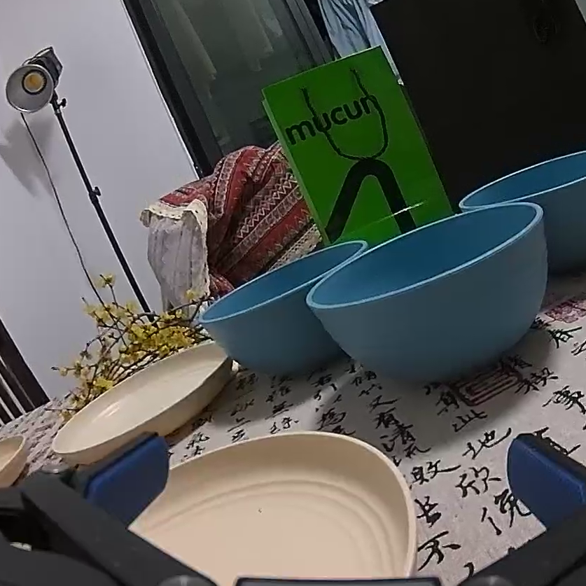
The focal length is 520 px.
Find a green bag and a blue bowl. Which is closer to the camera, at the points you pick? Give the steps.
Green bag: at (347, 129), depth: about 65.4 cm
Blue bowl: at (433, 303), depth: about 24.8 cm
Depths: 24.8 < 65.4
Closer: blue bowl
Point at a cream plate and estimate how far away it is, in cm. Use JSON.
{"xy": [301, 505], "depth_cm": 24.2}
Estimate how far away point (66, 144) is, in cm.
177.9
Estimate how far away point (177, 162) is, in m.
1.976
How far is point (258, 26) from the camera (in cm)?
202.4
